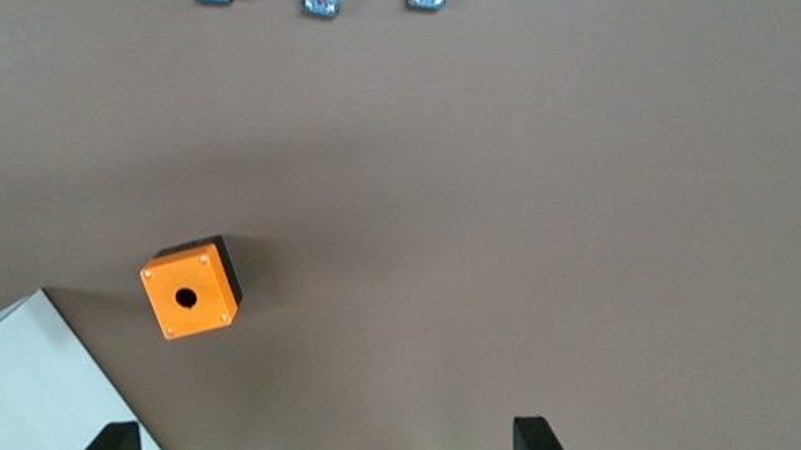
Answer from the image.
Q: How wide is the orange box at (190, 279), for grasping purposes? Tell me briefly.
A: Around 8.6 centimetres, I'd say.
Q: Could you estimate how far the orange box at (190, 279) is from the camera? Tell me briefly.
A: I'd say 61.9 centimetres.
